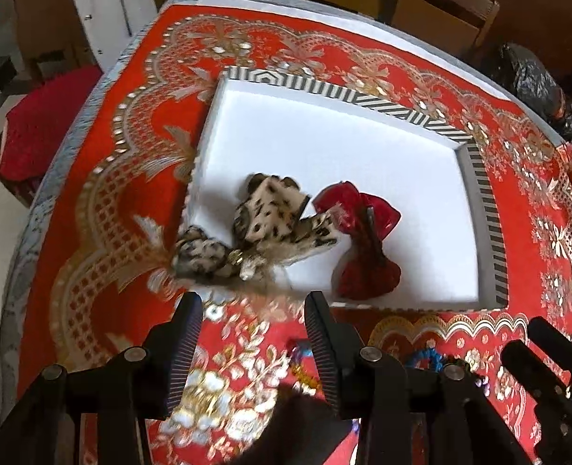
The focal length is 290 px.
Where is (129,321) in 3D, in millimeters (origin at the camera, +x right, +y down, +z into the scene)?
(-120, 71, 196)

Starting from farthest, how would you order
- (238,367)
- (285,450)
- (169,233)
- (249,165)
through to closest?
(249,165) → (169,233) → (238,367) → (285,450)

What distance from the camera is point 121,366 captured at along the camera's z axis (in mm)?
66

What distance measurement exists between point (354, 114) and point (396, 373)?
30.9 centimetres

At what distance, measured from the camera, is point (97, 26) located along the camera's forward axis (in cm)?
52.5

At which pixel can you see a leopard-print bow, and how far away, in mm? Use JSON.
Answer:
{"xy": [259, 232], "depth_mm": 174}

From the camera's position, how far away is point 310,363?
0.708 feet

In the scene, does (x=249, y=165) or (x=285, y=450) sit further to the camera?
(x=249, y=165)

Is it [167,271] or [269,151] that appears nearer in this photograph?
[167,271]

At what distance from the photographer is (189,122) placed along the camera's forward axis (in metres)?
0.27

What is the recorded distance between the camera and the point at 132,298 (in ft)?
0.67

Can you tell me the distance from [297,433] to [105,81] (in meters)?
0.42

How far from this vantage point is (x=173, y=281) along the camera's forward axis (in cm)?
21.6

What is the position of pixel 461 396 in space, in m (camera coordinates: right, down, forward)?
(0.049, 0.044, 0.059)

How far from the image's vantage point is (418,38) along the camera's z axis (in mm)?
729

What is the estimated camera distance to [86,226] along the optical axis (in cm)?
21.2

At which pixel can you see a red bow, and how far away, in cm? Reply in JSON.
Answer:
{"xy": [362, 238], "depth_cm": 25.1}

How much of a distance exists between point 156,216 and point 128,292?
0.228 ft

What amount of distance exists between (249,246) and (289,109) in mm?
174
